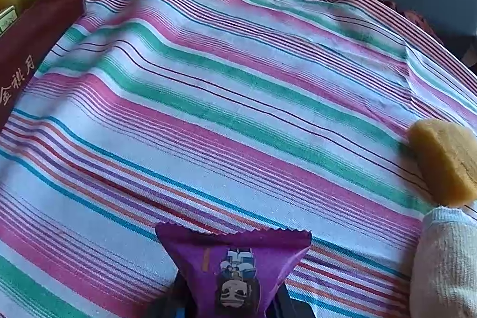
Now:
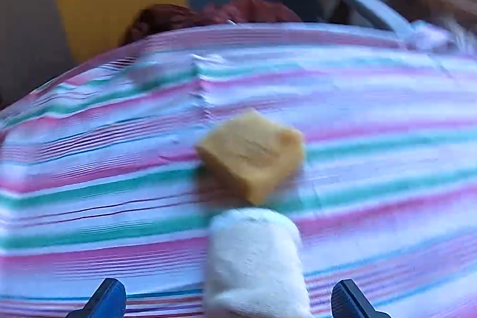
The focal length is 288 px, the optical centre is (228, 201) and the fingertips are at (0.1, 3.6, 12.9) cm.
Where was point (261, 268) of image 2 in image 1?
out of view
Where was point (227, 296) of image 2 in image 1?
[464, 292]
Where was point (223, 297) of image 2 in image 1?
[461, 292]
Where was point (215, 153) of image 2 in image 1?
[442, 145]
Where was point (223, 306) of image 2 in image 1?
[460, 301]
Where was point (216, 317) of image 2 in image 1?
[442, 309]
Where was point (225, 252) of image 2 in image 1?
[464, 248]
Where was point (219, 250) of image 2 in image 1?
[458, 242]
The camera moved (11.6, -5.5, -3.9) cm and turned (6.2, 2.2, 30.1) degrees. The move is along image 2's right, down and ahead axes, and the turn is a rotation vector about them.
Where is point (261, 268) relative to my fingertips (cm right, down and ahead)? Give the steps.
Match in image 1: out of view, so can't triangulate
Estimated depth ≈ 14.4 cm
Right of the camera = (x - centre x) · depth / focal length = (261 - 228) · 14.4 / 288 = 1.6 cm
Down from the camera = (y - centre y) · depth / focal length = (268 - 201) · 14.4 / 288 = 3.4 cm
Offset = (right, down, depth) - fingertips = (1.6, 3.4, 14.4) - (0.1, 3.6, 12.9) = (1.5, -0.2, 1.5) cm
Between the fingers? maybe
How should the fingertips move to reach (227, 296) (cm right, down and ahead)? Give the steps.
Match in image 1: (464, 292)
Lens distortion: too large to triangulate
Estimated depth ≈ 13.8 cm
Right of the camera ≈ 0.0 cm
Down from the camera ≈ 4.7 cm
Offset = (right, down, depth) - fingertips = (0.0, 4.7, 13.8) - (0.1, 3.6, 12.9) = (-0.1, 1.1, 0.9) cm
Between the fingers? maybe
